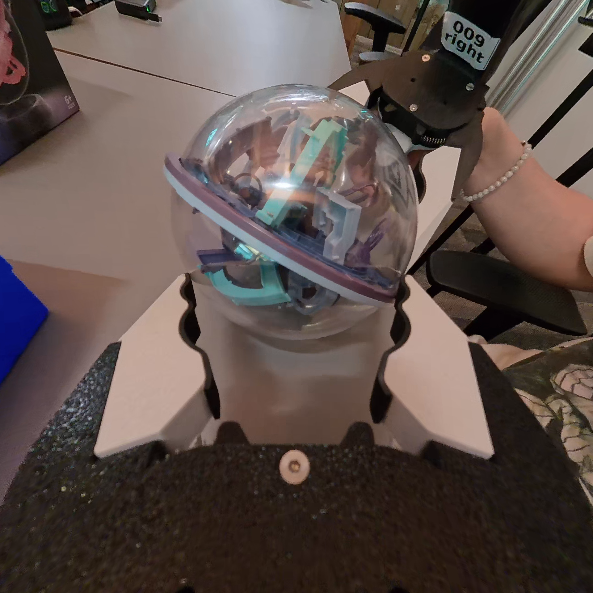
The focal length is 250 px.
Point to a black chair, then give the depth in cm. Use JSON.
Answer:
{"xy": [500, 288], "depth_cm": 36.0}

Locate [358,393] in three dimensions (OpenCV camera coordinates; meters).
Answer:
(0.051, 0.080, 0.205)

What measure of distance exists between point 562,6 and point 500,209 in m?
3.77

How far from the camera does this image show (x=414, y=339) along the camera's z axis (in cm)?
8.7

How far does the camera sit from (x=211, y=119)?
13.0cm

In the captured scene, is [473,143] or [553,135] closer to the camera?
[473,143]

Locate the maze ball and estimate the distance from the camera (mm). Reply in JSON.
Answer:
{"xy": [295, 208], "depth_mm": 107}

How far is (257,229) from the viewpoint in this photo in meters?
0.10

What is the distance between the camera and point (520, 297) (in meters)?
0.36

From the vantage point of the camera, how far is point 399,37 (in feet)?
11.70

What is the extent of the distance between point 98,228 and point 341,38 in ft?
3.36

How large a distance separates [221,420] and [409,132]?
262 mm

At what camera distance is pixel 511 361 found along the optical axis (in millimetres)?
315

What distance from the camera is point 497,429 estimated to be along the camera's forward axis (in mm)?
61

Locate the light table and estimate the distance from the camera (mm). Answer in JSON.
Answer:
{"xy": [96, 192], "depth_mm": 260}

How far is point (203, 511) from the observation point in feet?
0.14

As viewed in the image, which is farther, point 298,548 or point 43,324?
point 43,324

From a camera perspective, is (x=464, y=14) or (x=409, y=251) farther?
(x=464, y=14)

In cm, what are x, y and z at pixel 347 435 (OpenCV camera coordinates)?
(1.2, 3.3, 5.9)

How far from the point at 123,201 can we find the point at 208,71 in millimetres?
390
